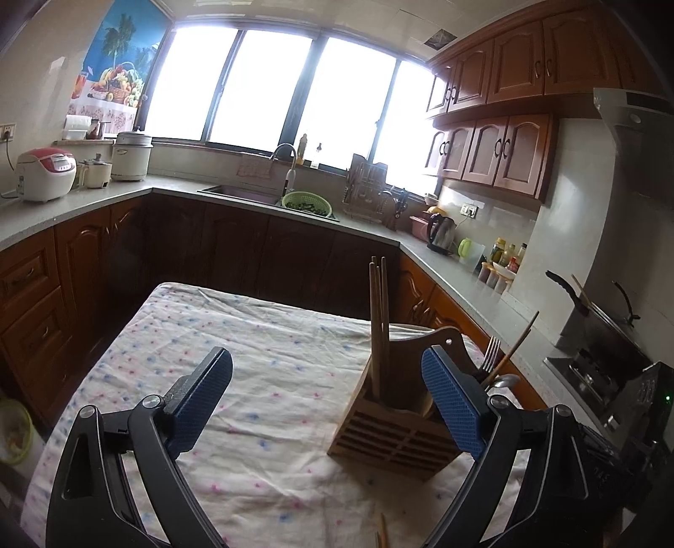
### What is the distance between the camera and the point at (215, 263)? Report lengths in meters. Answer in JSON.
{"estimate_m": 1.356}

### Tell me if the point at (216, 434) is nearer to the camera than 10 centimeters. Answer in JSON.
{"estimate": false}

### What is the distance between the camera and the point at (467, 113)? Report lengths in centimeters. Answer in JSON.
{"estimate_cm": 114.5}

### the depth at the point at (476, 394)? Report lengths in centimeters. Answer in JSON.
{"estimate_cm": 7.3}

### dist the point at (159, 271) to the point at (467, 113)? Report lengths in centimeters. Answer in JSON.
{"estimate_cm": 206.2}

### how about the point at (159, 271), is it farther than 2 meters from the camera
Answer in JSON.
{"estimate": false}

